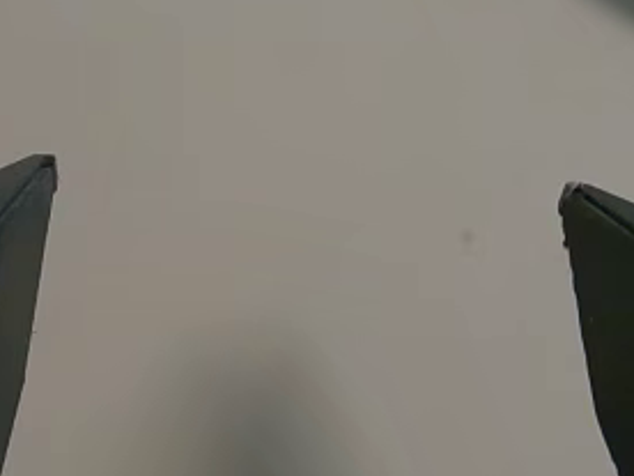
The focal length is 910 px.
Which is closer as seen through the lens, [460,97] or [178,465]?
[178,465]

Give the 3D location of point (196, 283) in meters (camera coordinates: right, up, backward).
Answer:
(-0.028, -0.010, -0.206)

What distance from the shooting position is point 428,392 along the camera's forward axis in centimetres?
18.4

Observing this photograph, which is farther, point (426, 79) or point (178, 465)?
point (426, 79)

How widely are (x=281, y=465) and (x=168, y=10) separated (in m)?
0.154

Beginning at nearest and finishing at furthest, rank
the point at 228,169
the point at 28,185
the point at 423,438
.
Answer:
1. the point at 28,185
2. the point at 423,438
3. the point at 228,169

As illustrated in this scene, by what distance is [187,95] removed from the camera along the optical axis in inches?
9.75

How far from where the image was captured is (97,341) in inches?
7.83

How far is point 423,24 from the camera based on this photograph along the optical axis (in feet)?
0.838

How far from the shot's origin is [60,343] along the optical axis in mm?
200

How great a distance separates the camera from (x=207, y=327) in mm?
198

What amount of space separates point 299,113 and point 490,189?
5.4cm

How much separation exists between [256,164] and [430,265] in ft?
0.173

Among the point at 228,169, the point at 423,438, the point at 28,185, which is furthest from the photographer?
the point at 228,169

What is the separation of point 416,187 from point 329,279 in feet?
0.108

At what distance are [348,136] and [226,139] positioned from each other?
0.032 meters

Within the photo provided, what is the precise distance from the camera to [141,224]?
21.9 cm

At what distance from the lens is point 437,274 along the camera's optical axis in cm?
20.1

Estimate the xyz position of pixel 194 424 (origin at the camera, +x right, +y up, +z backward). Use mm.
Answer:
(-25, -37, -184)

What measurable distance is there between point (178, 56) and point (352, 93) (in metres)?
0.054

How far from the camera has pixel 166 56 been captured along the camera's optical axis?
0.259m

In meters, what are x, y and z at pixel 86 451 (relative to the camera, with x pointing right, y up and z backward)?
(-0.046, -0.042, -0.182)

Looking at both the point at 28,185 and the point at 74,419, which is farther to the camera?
the point at 74,419
